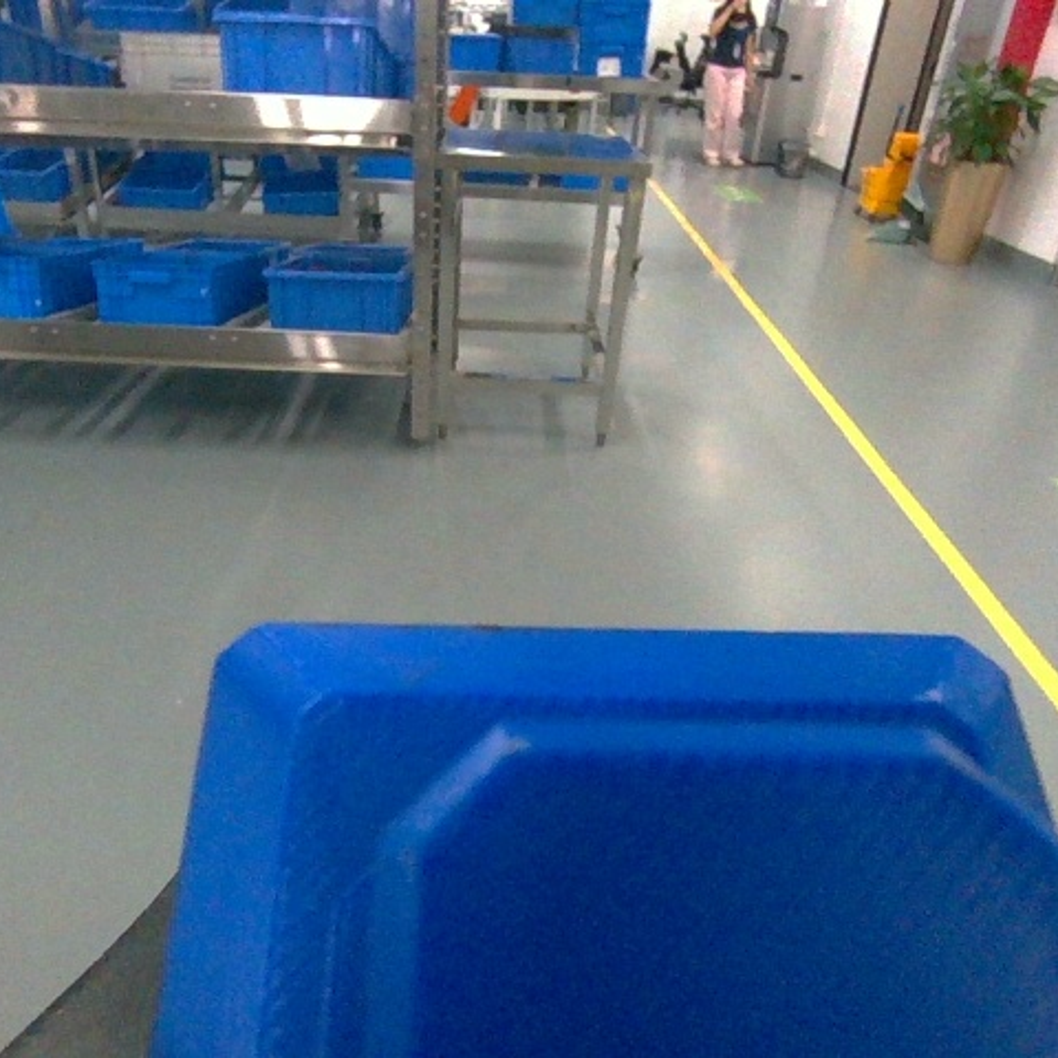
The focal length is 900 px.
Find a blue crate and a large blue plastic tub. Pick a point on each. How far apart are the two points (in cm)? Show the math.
Blue crate: pixel (320, 303), depth: about 225.9 cm
Large blue plastic tub: pixel (281, 45), depth: about 194.1 cm
Gap in the image plane: about 48.2 cm
Depth gap = 225.9 - 194.1 = 31.8 cm
Total distance = sqrt(gap in the image plane^2 + depth gap^2) = sqrt(48.2^2 + 31.8^2) = 57.7 cm
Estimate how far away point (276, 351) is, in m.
2.282
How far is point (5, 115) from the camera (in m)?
2.007
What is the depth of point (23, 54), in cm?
219.3
